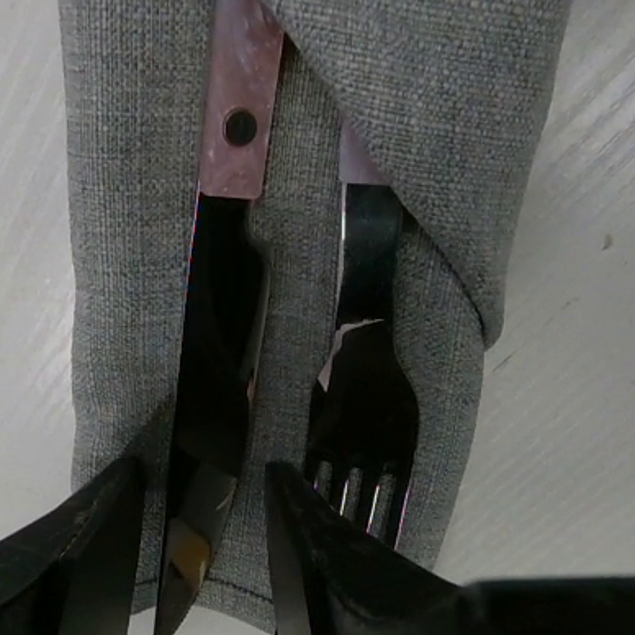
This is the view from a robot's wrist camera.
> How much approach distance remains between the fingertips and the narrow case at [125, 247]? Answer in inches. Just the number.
1
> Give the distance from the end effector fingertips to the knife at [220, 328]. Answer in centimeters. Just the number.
4
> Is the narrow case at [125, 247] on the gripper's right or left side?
left
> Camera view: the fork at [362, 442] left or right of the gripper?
right
